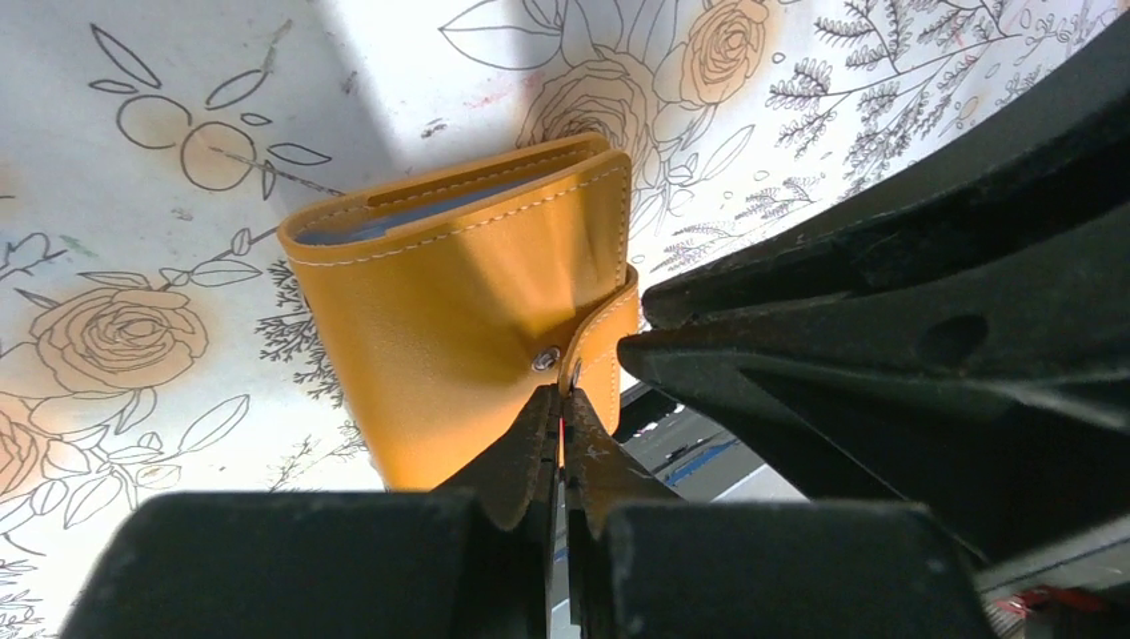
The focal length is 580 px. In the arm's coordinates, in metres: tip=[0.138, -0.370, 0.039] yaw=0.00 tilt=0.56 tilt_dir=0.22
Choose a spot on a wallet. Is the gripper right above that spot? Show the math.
Wallet: pixel (464, 273)
Spot straight below the gripper: (511, 334)
Error right in the picture: about -0.018 m
Error up in the picture: about 0.044 m
Picture right, in the arm's axes = (cos(yaw), sin(yaw)) = (cos(0.00), sin(0.00)) = (1.000, 0.000)
Picture up, in the arm's axes = (-sin(yaw), cos(yaw)) = (0.000, 1.000)
Move = error right * picture right + error up * picture up = -0.018 * (1.000, 0.000) + 0.044 * (0.000, 1.000) = (-0.018, 0.044) m
Target = tip + move = (0.138, -0.370) + (-0.018, 0.044) = (0.120, -0.326) m
Length of the move = sqrt((-0.018)^2 + 0.044^2) = 0.048 m
Lined up (within 0.02 m)? 0.048 >= 0.02, so no
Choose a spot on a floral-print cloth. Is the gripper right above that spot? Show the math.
Floral-print cloth: pixel (209, 112)
Spot straight below the gripper: (511, 334)
Error right in the picture: about -0.050 m
Error up in the picture: about 0.077 m
Picture right, in the arm's axes = (cos(yaw), sin(yaw)) = (cos(0.00), sin(0.00)) = (1.000, 0.000)
Picture up, in the arm's axes = (-sin(yaw), cos(yaw)) = (0.000, 1.000)
Move = error right * picture right + error up * picture up = -0.050 * (1.000, 0.000) + 0.077 * (0.000, 1.000) = (-0.050, 0.077) m
Target = tip + move = (0.138, -0.370) + (-0.050, 0.077) = (0.088, -0.293) m
Length of the move = sqrt((-0.050)^2 + 0.077^2) = 0.092 m
Lined up (within 0.02 m)? 0.092 >= 0.02, so no
